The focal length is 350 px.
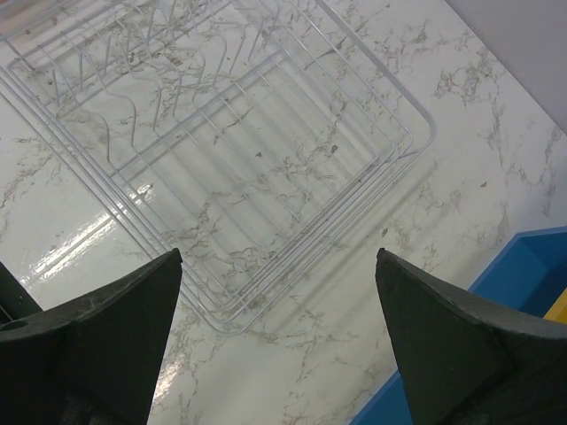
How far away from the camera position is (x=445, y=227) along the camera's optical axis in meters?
0.47

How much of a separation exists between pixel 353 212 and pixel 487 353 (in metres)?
0.39

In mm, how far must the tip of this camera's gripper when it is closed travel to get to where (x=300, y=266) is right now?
284

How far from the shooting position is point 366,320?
1.412 ft

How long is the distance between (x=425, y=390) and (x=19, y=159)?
0.46 metres

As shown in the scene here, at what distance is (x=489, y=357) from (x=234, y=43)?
482 mm

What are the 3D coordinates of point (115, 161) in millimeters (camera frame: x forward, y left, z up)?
(410, 198, 62)

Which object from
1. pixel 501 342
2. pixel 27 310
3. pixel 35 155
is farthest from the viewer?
pixel 35 155

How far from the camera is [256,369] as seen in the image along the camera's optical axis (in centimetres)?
39.8

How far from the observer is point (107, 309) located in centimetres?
8.8

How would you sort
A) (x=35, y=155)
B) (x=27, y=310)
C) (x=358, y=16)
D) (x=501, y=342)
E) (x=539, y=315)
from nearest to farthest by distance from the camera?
(x=501, y=342), (x=27, y=310), (x=35, y=155), (x=539, y=315), (x=358, y=16)

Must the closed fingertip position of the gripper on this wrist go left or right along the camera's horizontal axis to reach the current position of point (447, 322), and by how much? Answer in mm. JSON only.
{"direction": "right", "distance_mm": 44}

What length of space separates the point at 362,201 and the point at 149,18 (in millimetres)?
368

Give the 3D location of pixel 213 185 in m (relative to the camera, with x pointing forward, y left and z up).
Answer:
(0.425, 0.084, 0.034)

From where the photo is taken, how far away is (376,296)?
438 mm

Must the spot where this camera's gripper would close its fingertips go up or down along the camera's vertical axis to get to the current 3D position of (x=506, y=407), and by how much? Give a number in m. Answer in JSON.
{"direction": "down", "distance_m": 0.017}

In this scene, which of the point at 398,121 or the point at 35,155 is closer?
the point at 35,155

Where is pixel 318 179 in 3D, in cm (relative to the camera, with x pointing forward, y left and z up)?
(45.1, -4.7, 4.4)

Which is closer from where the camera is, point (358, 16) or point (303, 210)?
point (303, 210)

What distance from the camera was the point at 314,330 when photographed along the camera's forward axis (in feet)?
1.37

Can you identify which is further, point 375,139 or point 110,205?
point 375,139

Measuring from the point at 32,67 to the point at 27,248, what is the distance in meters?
0.22

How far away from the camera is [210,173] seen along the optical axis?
42.7cm

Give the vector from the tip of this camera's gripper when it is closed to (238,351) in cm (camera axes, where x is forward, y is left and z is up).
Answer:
(24.9, 4.8, -13.8)

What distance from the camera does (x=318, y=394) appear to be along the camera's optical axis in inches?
15.95

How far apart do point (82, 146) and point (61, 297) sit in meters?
0.17

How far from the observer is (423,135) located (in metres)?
0.49
